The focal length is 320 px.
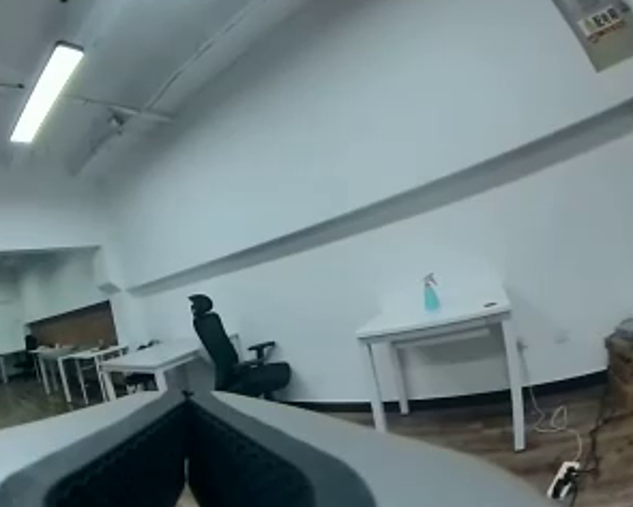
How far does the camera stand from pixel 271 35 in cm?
239.3

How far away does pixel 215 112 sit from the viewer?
2.703 metres

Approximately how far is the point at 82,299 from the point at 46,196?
7.722 ft

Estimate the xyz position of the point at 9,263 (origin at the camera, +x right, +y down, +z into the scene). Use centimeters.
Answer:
(-553.1, 26.6, 416.7)

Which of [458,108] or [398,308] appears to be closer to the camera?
[458,108]

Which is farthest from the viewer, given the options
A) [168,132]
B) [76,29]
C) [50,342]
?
[50,342]

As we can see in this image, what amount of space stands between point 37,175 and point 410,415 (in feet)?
14.664

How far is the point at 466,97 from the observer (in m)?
1.909

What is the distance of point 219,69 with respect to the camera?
260.1cm

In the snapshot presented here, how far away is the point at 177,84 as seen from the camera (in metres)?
2.548

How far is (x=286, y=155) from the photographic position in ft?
8.022

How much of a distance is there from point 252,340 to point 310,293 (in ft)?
2.478

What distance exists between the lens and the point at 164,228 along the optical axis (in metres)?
3.110

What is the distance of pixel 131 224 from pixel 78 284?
2.542 metres

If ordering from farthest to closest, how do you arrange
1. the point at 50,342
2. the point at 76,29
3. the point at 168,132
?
the point at 50,342
the point at 168,132
the point at 76,29

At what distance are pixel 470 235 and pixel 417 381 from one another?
3.362 ft

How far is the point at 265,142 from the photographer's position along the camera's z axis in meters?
2.518

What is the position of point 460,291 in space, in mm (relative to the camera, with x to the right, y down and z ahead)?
(928, 238, 2178)

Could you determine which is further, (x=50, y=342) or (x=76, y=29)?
(x=50, y=342)

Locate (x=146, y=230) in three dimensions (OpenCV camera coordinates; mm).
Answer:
(-1840, -246, 3233)

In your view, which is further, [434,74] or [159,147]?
[159,147]

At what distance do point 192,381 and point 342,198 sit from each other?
99.82 inches

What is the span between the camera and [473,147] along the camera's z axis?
1929 millimetres
